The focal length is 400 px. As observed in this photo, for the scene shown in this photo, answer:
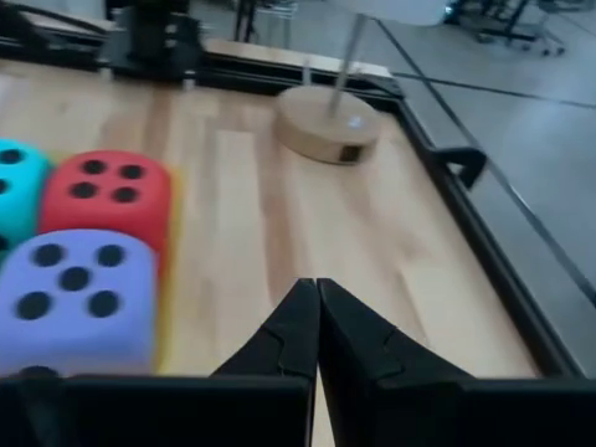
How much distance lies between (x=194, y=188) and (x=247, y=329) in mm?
168

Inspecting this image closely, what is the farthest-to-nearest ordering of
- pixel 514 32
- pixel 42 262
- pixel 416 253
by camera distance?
pixel 514 32 → pixel 416 253 → pixel 42 262

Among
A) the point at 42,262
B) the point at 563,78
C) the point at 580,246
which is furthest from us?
the point at 563,78

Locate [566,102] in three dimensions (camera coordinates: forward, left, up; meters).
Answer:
(3.457, -2.235, 1.008)

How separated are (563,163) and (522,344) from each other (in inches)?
109.78

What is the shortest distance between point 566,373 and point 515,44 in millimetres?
5032

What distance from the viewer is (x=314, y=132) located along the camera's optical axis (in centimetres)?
47.9

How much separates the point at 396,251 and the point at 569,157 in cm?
291.6

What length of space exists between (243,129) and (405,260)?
25.4cm

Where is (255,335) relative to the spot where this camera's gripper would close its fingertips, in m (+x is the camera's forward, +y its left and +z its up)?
(-0.038, 0.013, -0.001)

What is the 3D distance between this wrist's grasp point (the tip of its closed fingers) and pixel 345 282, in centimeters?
26.2

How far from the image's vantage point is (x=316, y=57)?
0.700 meters

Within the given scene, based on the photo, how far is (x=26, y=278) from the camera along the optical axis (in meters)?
0.203

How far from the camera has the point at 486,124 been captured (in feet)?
9.302

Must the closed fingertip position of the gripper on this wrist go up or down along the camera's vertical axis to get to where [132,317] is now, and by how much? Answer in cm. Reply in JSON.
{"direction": "down", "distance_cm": 3.0}

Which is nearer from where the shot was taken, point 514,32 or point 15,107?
point 15,107

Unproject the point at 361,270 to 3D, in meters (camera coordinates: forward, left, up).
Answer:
(0.382, -0.059, -0.044)

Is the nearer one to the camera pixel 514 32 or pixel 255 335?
pixel 255 335

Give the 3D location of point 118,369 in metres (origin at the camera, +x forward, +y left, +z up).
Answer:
(0.203, 0.093, -0.075)

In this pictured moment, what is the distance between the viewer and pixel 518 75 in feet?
12.068

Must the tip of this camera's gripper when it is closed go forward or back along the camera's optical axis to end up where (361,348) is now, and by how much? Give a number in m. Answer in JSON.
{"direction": "back", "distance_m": 0.042}

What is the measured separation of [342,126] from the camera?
50.2 centimetres

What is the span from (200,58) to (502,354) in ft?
1.669

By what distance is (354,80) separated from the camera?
0.647 m

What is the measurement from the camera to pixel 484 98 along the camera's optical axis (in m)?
3.160

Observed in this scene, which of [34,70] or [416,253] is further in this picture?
[34,70]

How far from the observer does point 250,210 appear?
0.405 m
